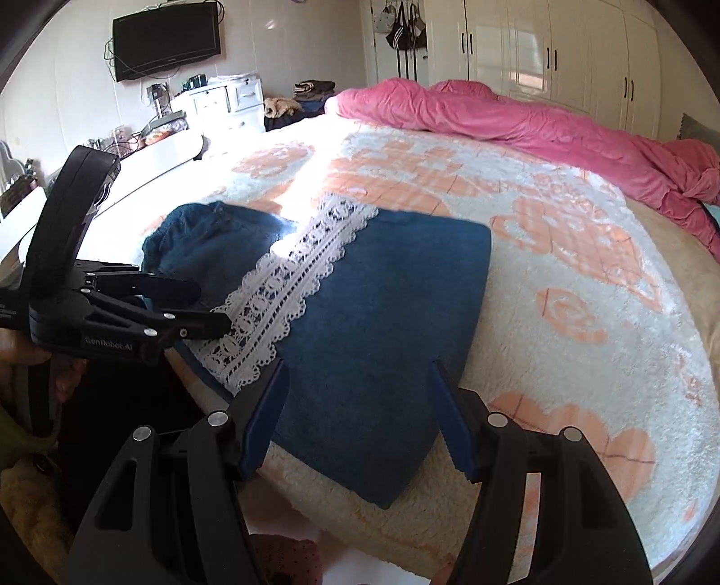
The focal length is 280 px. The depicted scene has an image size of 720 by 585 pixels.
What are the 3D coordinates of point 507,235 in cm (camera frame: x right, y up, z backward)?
(16.8, 6.8, -27.3)

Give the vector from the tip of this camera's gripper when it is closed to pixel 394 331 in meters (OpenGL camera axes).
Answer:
(0.022, 0.014, -0.042)

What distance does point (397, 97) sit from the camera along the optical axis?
72.3cm

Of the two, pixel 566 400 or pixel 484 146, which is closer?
pixel 566 400

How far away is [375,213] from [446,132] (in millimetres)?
686

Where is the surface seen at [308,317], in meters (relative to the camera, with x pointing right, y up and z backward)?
(-0.033, -0.015, -0.182)

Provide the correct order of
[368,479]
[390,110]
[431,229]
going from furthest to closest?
[390,110], [431,229], [368,479]

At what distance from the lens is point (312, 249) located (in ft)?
0.732

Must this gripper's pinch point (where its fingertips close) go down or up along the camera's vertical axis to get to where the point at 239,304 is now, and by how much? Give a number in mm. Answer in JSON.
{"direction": "up", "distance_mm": 30}

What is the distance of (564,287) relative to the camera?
204 millimetres

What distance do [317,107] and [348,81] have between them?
100.1 centimetres

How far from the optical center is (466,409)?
0.259 feet

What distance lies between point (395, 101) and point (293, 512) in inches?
38.86

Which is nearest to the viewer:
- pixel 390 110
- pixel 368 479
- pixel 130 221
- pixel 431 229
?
pixel 368 479

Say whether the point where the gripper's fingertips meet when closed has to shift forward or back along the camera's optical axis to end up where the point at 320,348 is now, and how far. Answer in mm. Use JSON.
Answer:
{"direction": "forward", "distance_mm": 40}

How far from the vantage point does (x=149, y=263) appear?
22.8cm

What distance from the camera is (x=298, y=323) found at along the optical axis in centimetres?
18.1

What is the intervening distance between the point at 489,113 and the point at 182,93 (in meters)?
1.594

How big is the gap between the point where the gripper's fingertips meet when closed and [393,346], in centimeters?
4.2

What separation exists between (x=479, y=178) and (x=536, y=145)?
42.3cm

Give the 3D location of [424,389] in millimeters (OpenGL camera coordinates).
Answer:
(38, -53, -148)

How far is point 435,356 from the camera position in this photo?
157 mm

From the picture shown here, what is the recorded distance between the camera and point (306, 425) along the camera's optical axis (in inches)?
5.61

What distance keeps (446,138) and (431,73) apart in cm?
221.3

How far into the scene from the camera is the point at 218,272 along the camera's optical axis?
0.233 meters

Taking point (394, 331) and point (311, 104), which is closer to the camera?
point (394, 331)
